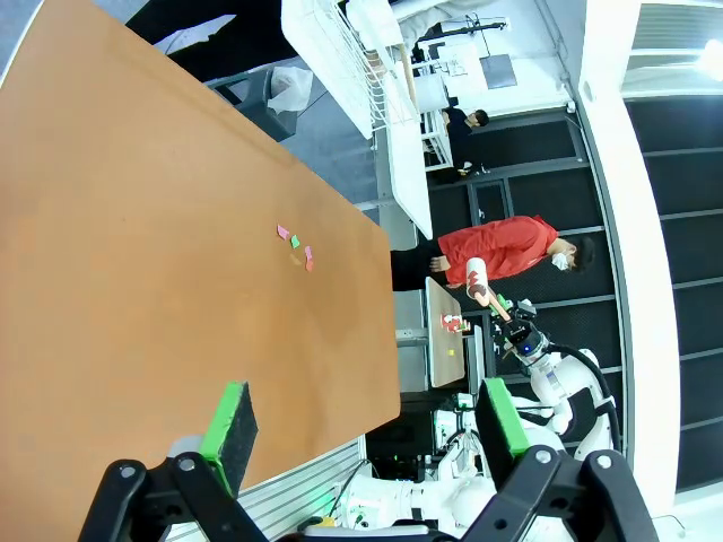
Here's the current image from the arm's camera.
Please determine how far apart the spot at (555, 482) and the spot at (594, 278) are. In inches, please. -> 133.7 in
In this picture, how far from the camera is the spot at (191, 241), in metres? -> 0.498 m
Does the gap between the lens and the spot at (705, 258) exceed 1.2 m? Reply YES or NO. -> YES
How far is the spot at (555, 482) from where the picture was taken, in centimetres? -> 9.4 cm
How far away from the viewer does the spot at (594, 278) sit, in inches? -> 116.1 in
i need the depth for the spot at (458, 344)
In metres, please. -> 2.361 m
